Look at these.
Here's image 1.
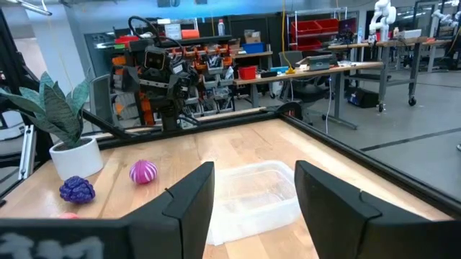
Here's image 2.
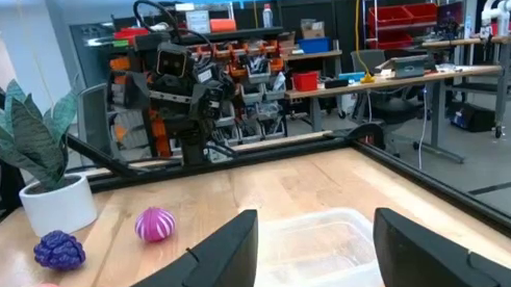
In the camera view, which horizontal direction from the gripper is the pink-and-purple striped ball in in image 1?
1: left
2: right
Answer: 1
